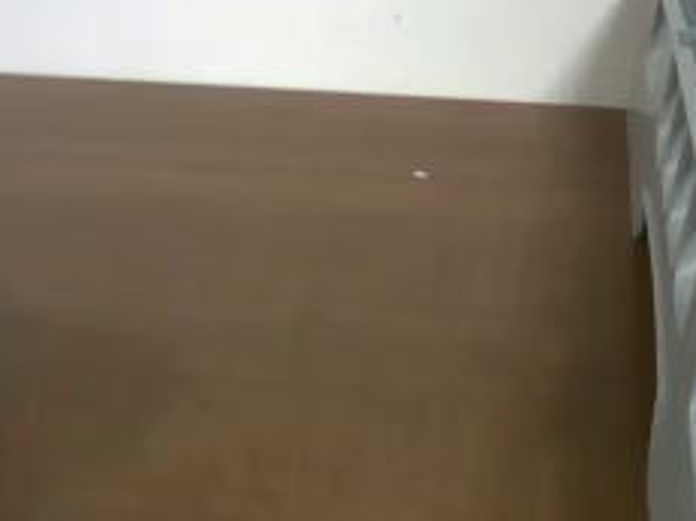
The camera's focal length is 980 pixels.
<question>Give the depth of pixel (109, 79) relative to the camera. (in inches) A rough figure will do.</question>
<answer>26 inches</answer>
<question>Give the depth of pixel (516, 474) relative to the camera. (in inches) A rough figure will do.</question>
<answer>13 inches</answer>
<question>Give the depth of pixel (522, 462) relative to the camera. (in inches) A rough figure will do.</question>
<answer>14 inches</answer>
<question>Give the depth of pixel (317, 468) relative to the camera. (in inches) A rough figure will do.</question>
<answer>14 inches</answer>
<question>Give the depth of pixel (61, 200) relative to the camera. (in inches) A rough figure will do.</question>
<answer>21 inches</answer>
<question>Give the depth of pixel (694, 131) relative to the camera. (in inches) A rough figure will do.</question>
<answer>12 inches</answer>
